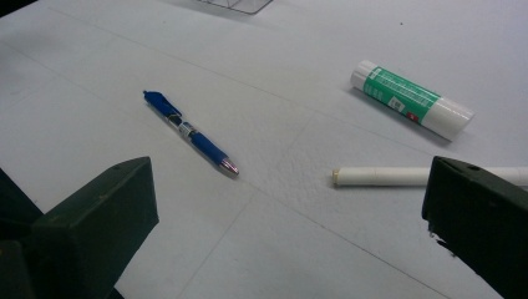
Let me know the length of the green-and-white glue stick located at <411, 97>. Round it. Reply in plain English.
Around 10 centimetres long.
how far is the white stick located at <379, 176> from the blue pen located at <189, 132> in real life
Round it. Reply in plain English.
Approximately 16 centimetres.
